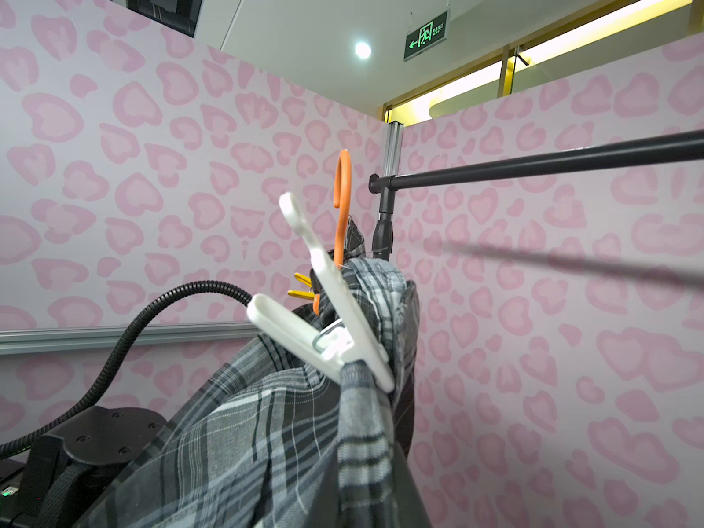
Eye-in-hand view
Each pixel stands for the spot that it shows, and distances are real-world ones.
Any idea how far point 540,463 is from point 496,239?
about 39.6 centimetres
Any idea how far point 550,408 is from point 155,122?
about 87.8 centimetres
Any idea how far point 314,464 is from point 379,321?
about 6.2 centimetres
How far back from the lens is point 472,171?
about 33.4 centimetres
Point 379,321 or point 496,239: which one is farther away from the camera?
point 496,239
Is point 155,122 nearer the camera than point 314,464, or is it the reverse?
point 314,464
